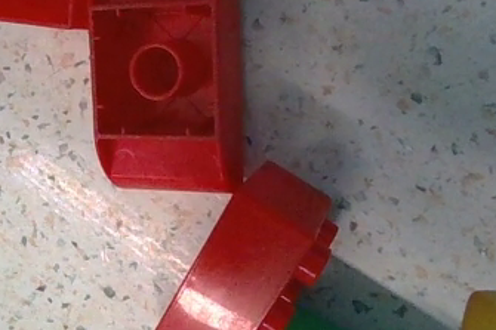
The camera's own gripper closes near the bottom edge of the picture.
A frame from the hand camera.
Operator: How far must I push the gripper forward so the fingertips line up with the red lego at (228,324)? Roughly is fine. Reply in plain English.
Robot: The fingertips would draw level with the red lego at (228,324) after a forward move of 2 centimeters.
Operator: Is the gripper pointing at the red lego at (228,324) tightly enough, meaning within 1 centimeter? (yes/no)
Robot: no
